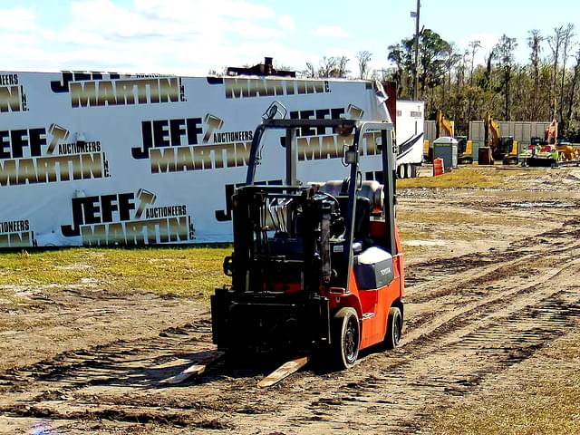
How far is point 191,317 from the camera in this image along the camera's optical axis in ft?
42.0

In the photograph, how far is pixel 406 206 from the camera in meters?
30.9

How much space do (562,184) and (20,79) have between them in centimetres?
2781

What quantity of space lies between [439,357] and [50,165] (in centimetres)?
1194

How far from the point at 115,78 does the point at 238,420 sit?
13.6 metres

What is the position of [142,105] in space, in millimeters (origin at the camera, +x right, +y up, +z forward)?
(-3235, 2459, 20141)

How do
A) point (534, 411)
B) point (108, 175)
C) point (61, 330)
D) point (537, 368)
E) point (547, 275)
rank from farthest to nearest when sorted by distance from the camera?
point (108, 175), point (547, 275), point (61, 330), point (537, 368), point (534, 411)

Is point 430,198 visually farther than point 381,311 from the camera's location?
Yes

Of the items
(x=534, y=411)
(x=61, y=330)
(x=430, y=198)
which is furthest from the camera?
(x=430, y=198)

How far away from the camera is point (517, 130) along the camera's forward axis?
233 ft

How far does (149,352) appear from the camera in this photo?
412 inches

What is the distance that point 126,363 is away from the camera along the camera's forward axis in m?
9.82

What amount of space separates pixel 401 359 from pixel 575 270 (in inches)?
347

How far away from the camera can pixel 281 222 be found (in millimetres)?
9164

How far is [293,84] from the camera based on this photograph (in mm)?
21266

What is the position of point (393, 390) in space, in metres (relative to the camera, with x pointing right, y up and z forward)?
(0.97, -1.62, 8.59)

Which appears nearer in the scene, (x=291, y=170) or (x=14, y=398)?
(x=14, y=398)

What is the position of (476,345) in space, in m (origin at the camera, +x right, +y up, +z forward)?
(2.19, -1.51, 10.79)

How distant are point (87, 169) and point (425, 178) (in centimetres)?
2668

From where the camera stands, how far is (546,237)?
23.1 metres

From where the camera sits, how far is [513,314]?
1294cm

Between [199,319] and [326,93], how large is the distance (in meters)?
10.0

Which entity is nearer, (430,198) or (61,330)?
(61,330)
